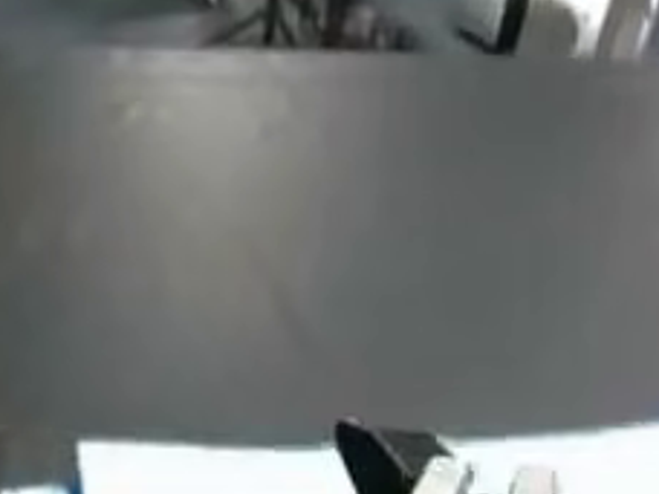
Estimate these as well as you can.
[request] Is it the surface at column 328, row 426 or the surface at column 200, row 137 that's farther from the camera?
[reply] the surface at column 200, row 137
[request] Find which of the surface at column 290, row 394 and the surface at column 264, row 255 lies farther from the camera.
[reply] the surface at column 264, row 255
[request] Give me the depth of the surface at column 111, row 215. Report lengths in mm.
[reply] about 434 mm
